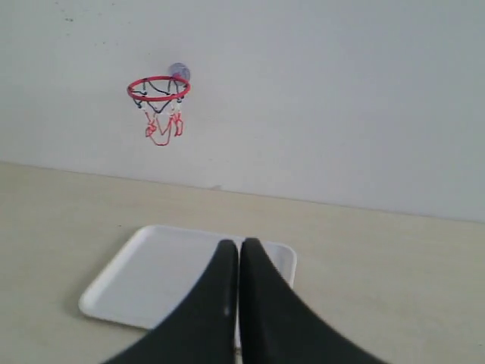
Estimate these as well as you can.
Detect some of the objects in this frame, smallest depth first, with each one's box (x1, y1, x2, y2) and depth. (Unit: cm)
- white plastic tray: [79, 225, 296, 329]; 54.8 cm
- red mini basketball hoop: [127, 74, 190, 146]; 65.0 cm

